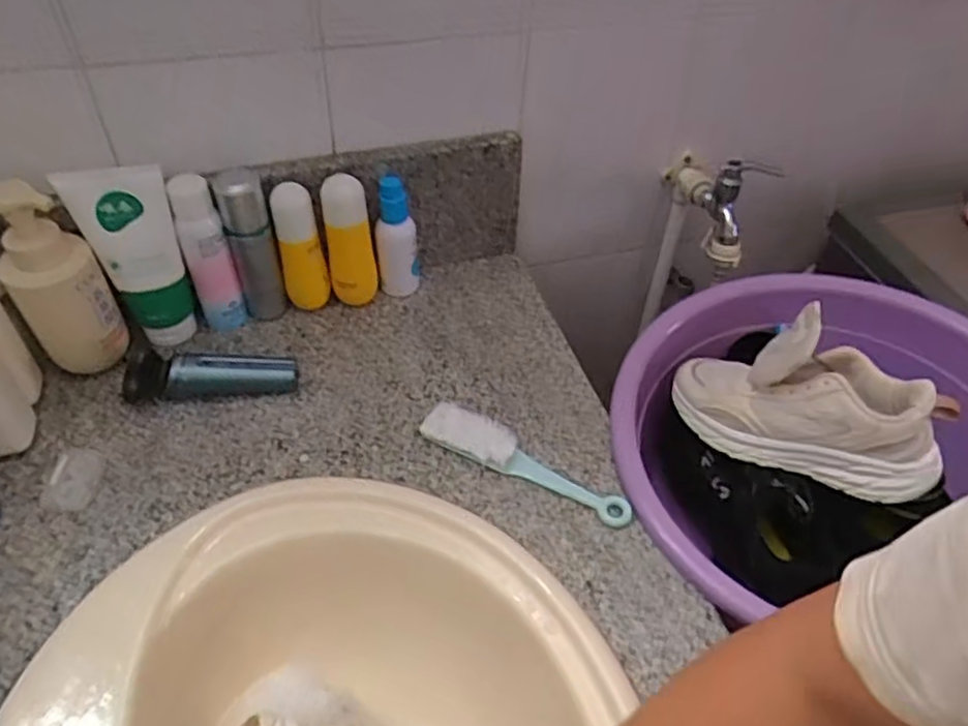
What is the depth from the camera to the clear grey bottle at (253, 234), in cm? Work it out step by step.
Opposite edges: (231, 169), (274, 319)
Real size across the line of sight ≈ 15.9 cm
Size in pixels = √((274 - 231)² + (319 - 169)²) = 156 px
Focal length ≈ 710 px
Distance from the camera = focal length · real size / size in pixels = 710 · 15.9 / 156 = 72.4 cm
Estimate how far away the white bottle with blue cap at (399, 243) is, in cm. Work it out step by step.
Opposite edges: (391, 174), (399, 297)
Real size across the line of sight ≈ 13.4 cm
Size in pixels = √((399 - 391)² + (297 - 174)²) = 123 px
Distance from the camera = focal length · real size / size in pixels = 710 · 13.4 / 123 = 77.3 cm
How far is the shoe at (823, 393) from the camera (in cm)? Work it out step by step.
Opposite edges: (673, 378), (943, 465)
Real size across the line of sight ≈ 27.0 cm
Size in pixels = √((943 - 673)² + (465 - 378)²) = 284 px
Distance from the camera = focal length · real size / size in pixels = 710 · 27.0 / 284 = 67.5 cm
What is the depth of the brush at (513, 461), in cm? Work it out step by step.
Opposite edges: (428, 414), (633, 513)
Real size across the line of sight ≈ 20.8 cm
Size in pixels = √((633 - 428)² + (513 - 414)²) = 228 px
Distance from the camera = focal length · real size / size in pixels = 710 · 20.8 / 228 = 64.8 cm
